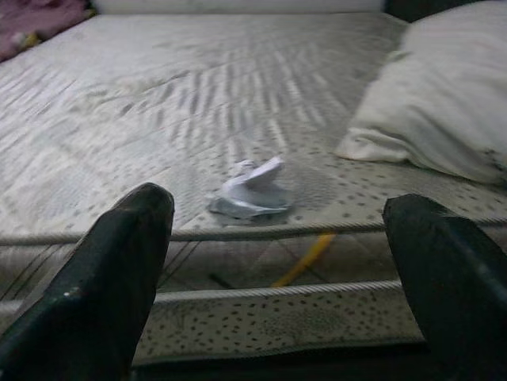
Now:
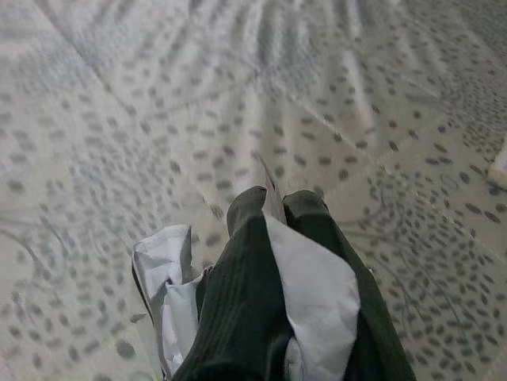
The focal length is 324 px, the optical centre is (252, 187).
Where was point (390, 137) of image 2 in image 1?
[293, 148]
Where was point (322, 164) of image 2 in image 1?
[264, 161]
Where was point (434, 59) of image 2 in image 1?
[315, 115]
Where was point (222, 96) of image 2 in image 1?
[216, 145]
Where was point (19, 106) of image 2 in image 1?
[132, 161]
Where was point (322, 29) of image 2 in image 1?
[259, 112]
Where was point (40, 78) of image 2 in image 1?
[135, 151]
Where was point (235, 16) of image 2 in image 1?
[214, 113]
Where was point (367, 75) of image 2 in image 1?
[282, 127]
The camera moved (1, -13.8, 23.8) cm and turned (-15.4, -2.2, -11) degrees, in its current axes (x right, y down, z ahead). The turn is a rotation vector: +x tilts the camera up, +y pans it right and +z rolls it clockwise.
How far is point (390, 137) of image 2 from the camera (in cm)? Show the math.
In image 1: (293, 148)
Lens distortion: small
With the camera's turn undone = (293, 148) rotated by (15.4, 2.2, 11) degrees = (325, 65)
Shift in y = 65 - 137 = -72 px
Pixels from centre = 65 - 187 = -122 px
Depth = (focal length · move down - pixels from centre · move ahead) / shift = (324 · (-13.8) - (-122) · 23.8) / (-72) = (-4471.2 - (-2903.6)) / (-72) = -1567.6 / (-72) = 21.8 cm
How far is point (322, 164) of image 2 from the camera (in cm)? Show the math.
In image 1: (264, 161)
Lens distortion: small
With the camera's turn undone = (264, 161) rotated by (15.4, 2.2, 11) degrees = (291, 74)
Shift in y = 74 - 164 = -90 px
Pixels from centre = 74 - 187 = -113 px
Depth = (focal length · move down - pixels from centre · move ahead) / shift = (324 · (-13.8) - (-113) · 23.8) / (-90) = (-4471.2 - (-2689.4)) / (-90) = -1781.8 / (-90) = 19.8 cm
